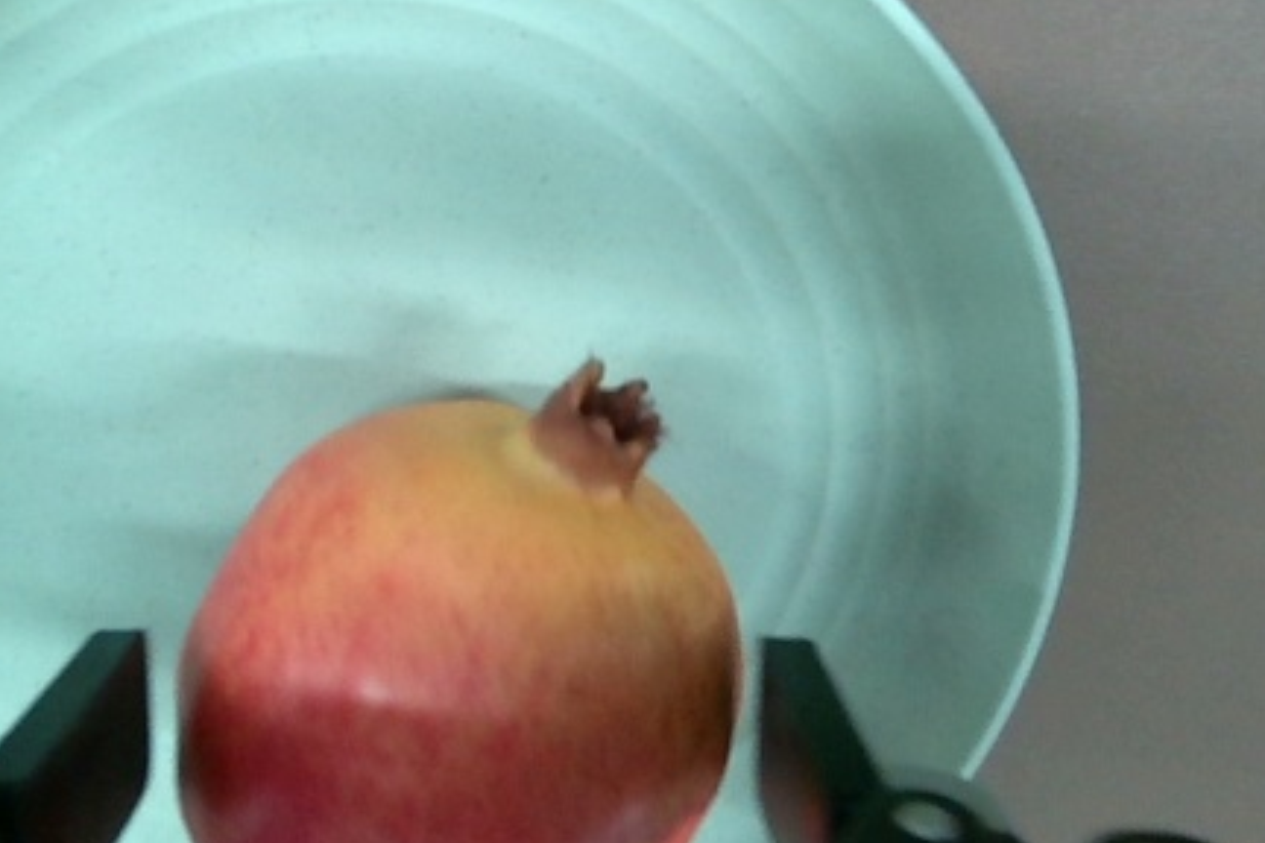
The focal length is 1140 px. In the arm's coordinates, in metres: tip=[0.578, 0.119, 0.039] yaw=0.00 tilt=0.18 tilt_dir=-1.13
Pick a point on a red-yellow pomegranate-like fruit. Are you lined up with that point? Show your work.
Red-yellow pomegranate-like fruit: pixel (461, 677)
Going straight down, the gripper lands at: (462, 671)
Gap right in the image: about 0.000 m
Gap up in the image: about 0.022 m
Image right, in the arm's axes = (cos(yaw), sin(yaw)) = (cos(0.00), sin(0.00)) = (1.000, 0.000)
Image up, in the arm's axes = (-sin(yaw), cos(yaw)) = (0.000, 1.000)
Move = gap right * image right + gap up * image up = 0.000 * (1.000, 0.000) + 0.022 * (0.000, 1.000) = (0.000, 0.022) m
Goal = tip + move = (0.578, 0.119) + (0.000, 0.022) = (0.578, 0.141) m
Distance to move = sqrt(0.000^2 + 0.022^2) = 0.022 m
Lined up (within 0.02 m)? 0.022 >= 0.02, so no
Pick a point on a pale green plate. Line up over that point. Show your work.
Pale green plate: pixel (215, 109)
Going straight down, the gripper lands at: (462, 671)
Gap right in the image: about -0.034 m
Gap up in the image: about 0.077 m
Image right, in the arm's axes = (cos(yaw), sin(yaw)) = (cos(0.00), sin(0.00)) = (1.000, 0.000)
Image up, in the arm's axes = (-sin(yaw), cos(yaw)) = (0.000, 1.000)
Move = gap right * image right + gap up * image up = -0.034 * (1.000, 0.000) + 0.077 * (0.000, 1.000) = (-0.034, 0.077) m
Goal = tip + move = (0.578, 0.119) + (-0.034, 0.077) = (0.544, 0.196) m
Distance to move = sqrt((-0.034)^2 + 0.077^2) = 0.084 m
Lined up before the move (within 0.02 m)? 0.084 >= 0.02, so no
